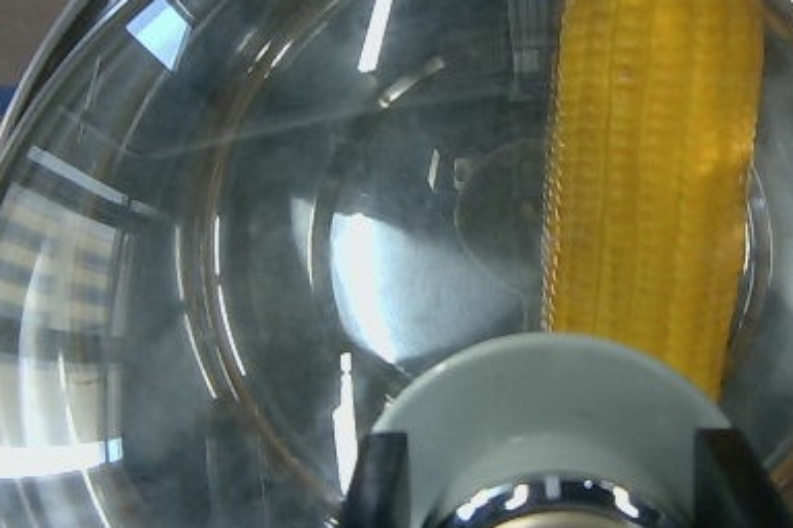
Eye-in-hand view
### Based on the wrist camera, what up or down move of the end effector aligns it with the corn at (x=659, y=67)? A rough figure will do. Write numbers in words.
up by seven centimetres

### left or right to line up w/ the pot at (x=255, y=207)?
left

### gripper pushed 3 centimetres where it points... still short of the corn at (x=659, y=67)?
yep

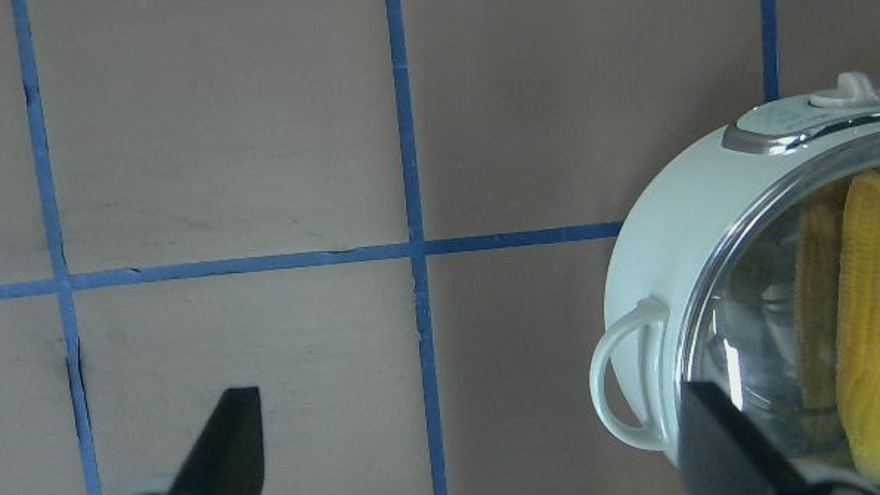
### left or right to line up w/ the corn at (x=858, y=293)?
right

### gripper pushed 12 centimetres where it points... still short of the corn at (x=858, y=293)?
yep

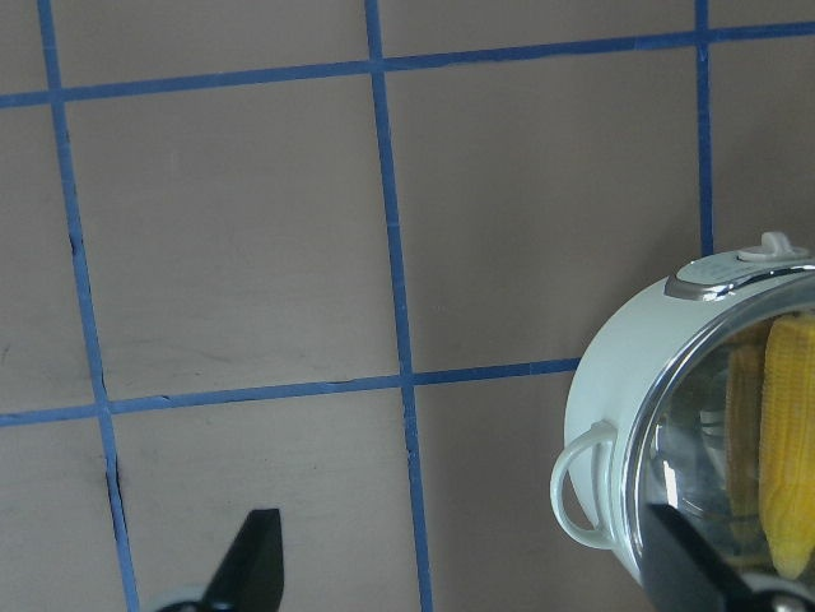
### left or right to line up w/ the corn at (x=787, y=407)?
right

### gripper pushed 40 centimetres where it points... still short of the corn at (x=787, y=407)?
nope

